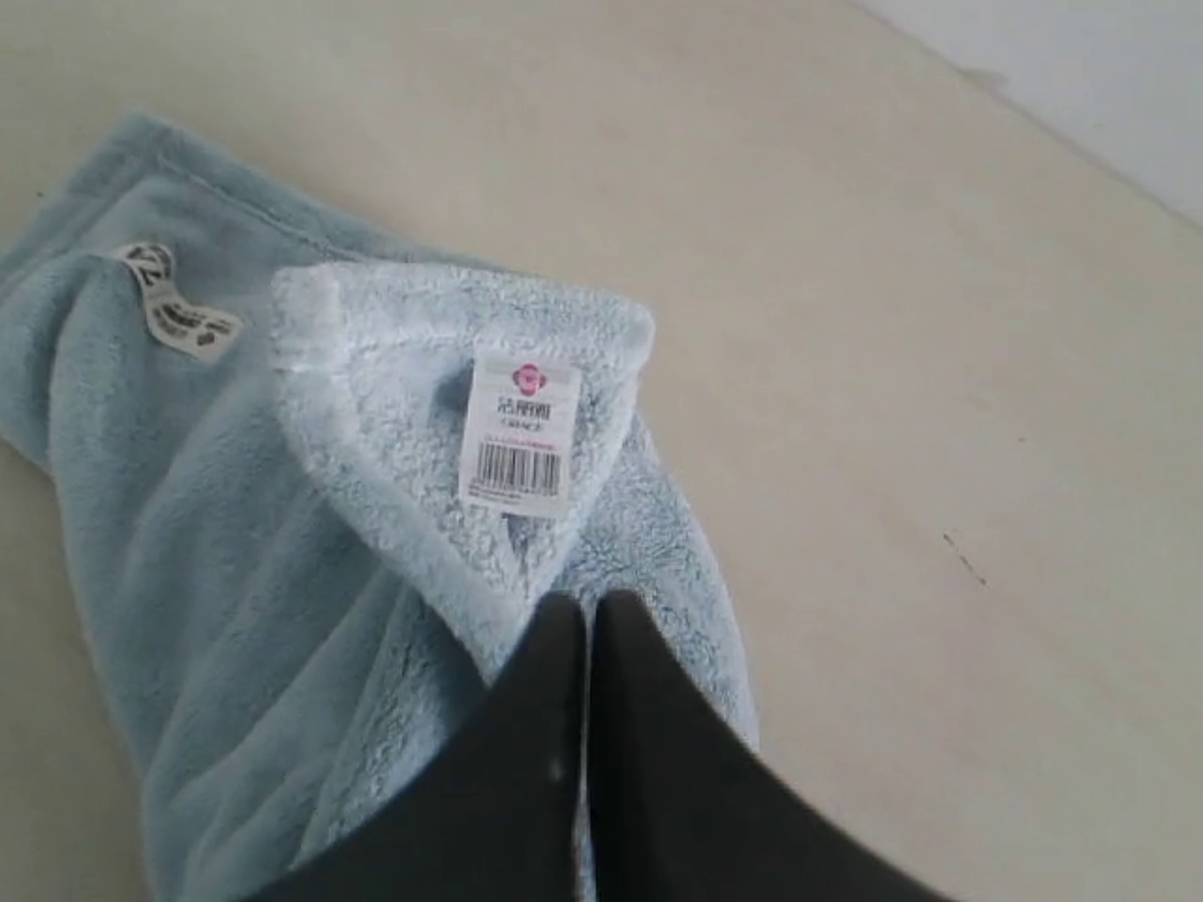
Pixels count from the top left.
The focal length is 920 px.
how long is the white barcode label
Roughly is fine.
2 inches
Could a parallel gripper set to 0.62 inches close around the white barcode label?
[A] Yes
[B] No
B
